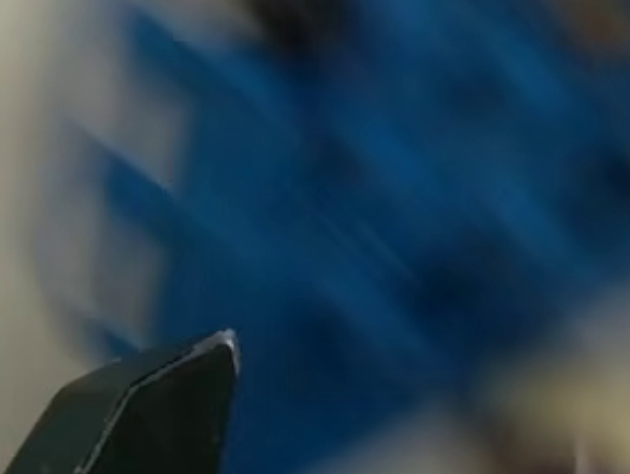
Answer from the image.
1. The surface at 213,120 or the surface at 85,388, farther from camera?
surface at 213,120
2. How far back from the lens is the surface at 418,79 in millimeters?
183
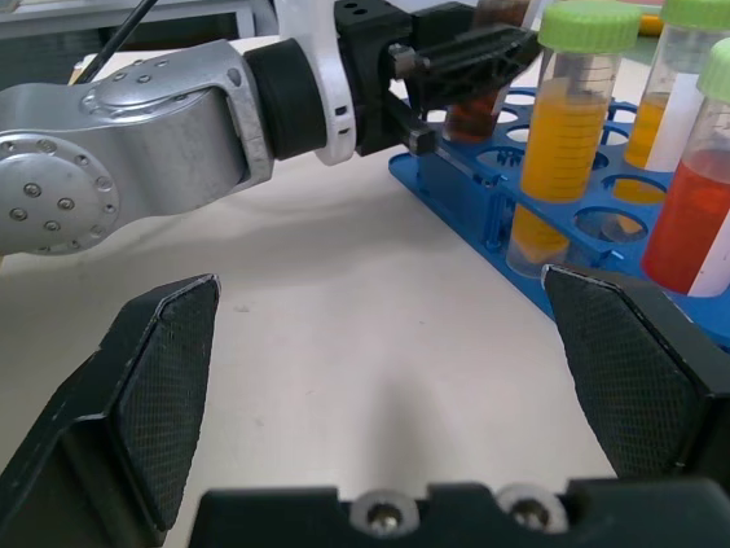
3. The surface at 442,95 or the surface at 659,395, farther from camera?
surface at 442,95
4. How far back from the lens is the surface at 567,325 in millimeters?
96
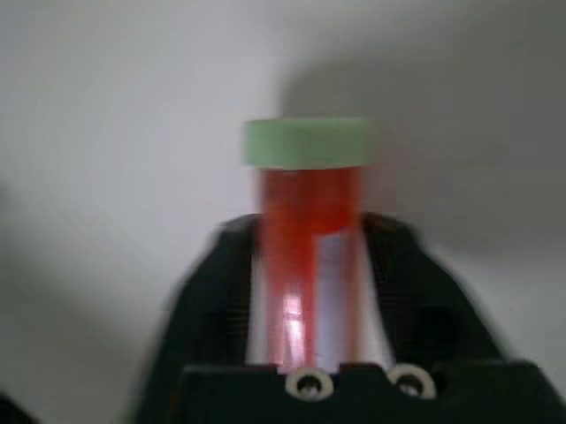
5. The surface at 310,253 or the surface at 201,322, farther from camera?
surface at 310,253
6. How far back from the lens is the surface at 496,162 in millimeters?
93
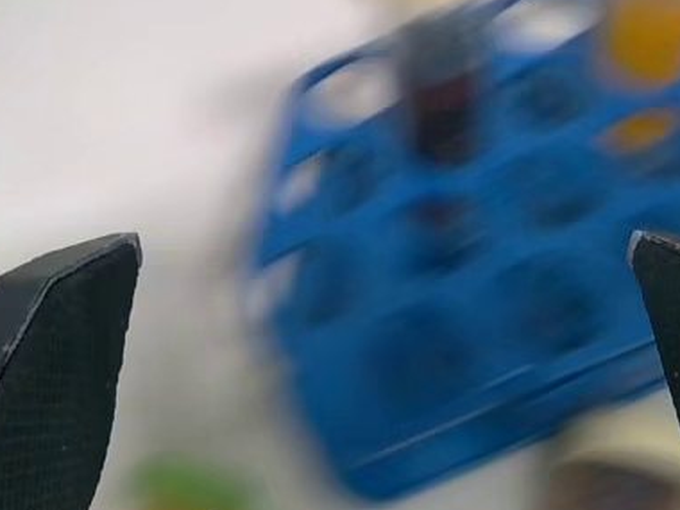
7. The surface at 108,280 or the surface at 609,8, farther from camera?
surface at 609,8
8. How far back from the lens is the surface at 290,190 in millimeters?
217
